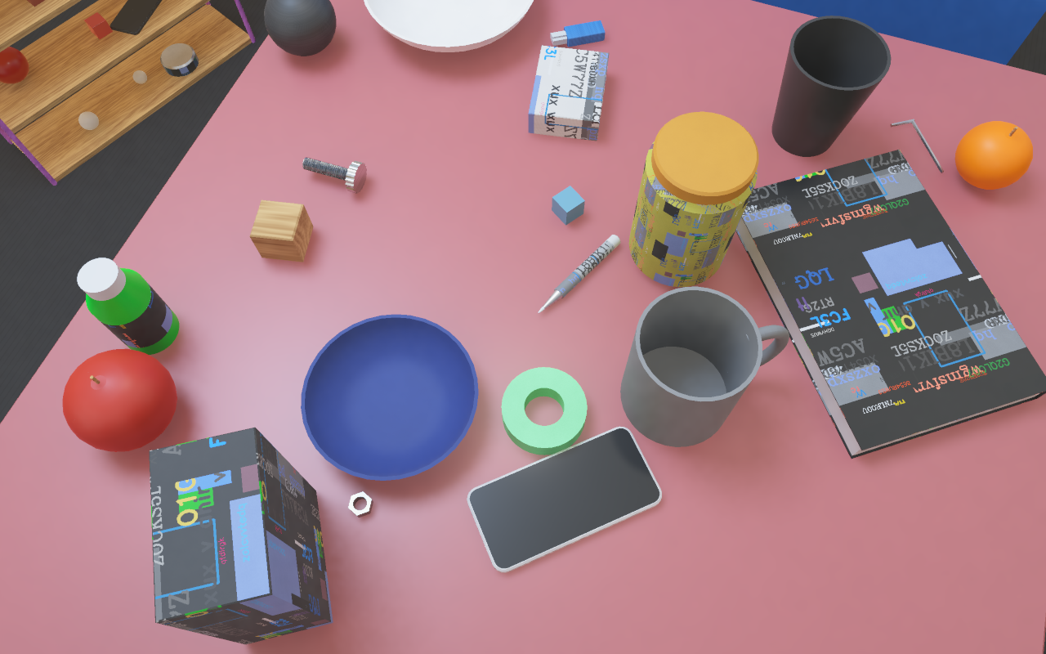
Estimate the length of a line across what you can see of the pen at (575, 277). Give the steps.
Real size ≈ 10.1 cm
Edges: (538, 313), (617, 237)
Size in pixels = sqrt((617 - 538)^2 + (313 - 237)^2) = 110 px
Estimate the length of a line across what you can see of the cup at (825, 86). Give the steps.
Real size ≈ 7.7 cm
Edges: (787, 57), (856, 111)
Size in pixels = sqrt((856 - 787)^2 + (111 - 57)^2) = 88 px
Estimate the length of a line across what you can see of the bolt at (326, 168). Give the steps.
Real size ≈ 6.2 cm
Edges: (302, 162), (365, 179)
Size in pixels = sqrt((365 - 302)^2 + (179 - 162)^2) = 65 px
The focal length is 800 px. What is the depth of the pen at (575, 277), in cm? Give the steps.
Depth = focal length * real size / size in pixels = 800 * 10.1 / 110 = 73.5 cm
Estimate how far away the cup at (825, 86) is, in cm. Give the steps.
Depth = focal length * real size / size in pixels = 800 * 7.7 / 88 = 70.0 cm
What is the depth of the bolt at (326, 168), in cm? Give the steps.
Depth = focal length * real size / size in pixels = 800 * 6.2 / 65 = 76.3 cm
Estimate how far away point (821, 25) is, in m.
0.704
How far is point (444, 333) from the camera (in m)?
0.650
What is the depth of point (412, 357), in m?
0.668
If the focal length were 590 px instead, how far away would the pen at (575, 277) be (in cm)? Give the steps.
Depth = focal length * real size / size in pixels = 590 * 10.1 / 110 = 54.2 cm
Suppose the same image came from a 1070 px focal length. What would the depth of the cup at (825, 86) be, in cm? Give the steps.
Depth = focal length * real size / size in pixels = 1070 * 7.7 / 88 = 93.6 cm
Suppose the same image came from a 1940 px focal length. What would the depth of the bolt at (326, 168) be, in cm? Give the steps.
Depth = focal length * real size / size in pixels = 1940 * 6.2 / 65 = 185.0 cm
